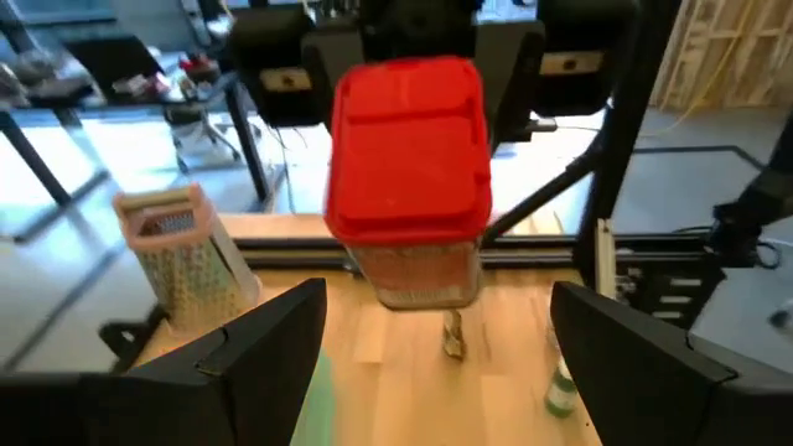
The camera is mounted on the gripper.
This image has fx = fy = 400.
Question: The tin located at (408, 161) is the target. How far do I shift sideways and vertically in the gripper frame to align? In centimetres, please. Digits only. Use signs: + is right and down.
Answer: (-0.8, -3.4)

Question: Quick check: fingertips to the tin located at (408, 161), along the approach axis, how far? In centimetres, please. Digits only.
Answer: 1.8

